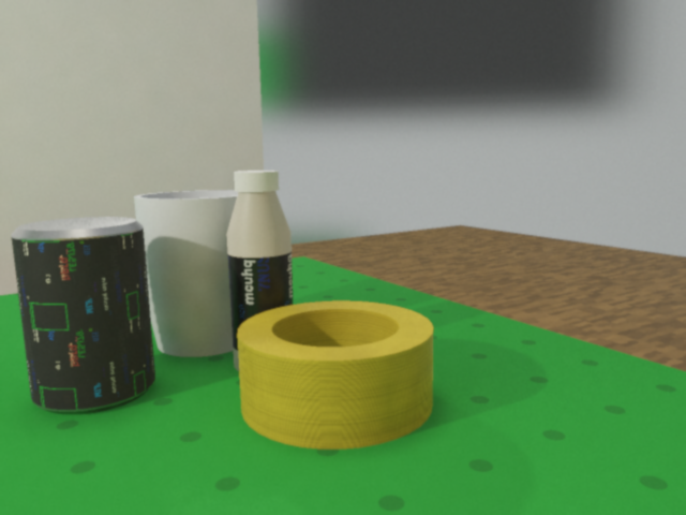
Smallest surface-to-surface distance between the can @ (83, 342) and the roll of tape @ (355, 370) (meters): 0.063 m
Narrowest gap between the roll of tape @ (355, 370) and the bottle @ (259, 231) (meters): 0.006 m
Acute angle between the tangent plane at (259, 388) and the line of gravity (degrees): 0°
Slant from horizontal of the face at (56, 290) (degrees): 90°
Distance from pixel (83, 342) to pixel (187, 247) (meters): 0.105 m
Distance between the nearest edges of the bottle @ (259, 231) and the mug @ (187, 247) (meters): 0.010 m
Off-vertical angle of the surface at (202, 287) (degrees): 4°
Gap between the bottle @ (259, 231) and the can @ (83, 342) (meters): 0.054 m
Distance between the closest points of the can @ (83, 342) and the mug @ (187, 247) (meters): 0.027 m
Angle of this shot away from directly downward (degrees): 79°
